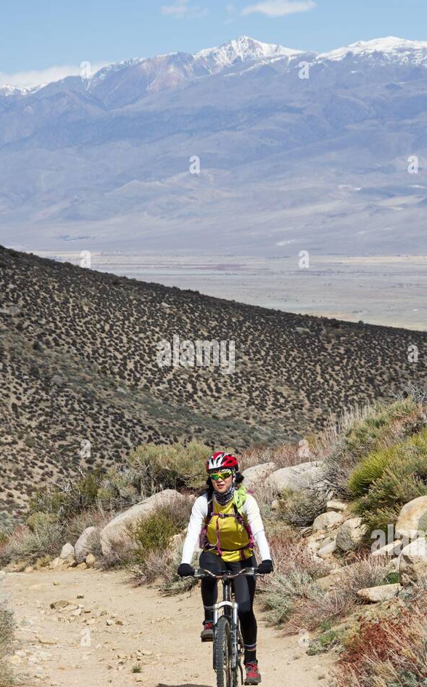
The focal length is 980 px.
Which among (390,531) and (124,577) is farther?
(124,577)

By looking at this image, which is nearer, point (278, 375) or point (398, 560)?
point (398, 560)

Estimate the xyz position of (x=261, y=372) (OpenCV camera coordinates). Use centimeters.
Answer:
(222, 133, 4544)

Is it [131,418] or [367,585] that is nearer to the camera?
[367,585]

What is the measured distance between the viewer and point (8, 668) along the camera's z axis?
29.2ft

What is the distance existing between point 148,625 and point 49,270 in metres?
39.8

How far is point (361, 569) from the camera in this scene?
10.1m

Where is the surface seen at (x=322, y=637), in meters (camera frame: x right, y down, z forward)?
(1.05, 2.83, 9.37)

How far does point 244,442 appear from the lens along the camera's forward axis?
121ft

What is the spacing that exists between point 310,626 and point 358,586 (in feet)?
2.17

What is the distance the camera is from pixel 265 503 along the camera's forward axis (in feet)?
49.3

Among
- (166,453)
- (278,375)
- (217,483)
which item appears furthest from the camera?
(278,375)

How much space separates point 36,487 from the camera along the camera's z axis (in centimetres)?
3020

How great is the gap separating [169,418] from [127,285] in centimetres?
1618

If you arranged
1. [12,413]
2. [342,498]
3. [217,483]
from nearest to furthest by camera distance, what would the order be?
[217,483] → [342,498] → [12,413]

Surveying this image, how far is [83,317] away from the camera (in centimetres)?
4575

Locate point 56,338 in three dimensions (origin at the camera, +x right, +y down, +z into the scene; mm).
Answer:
(-6826, -235, 42595)

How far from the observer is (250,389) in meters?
43.2

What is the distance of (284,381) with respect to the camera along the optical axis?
44752 millimetres

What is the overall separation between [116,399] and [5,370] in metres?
4.46

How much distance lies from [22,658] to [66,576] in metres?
5.99

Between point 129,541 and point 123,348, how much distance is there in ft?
94.6

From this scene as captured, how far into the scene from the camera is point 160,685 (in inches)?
349
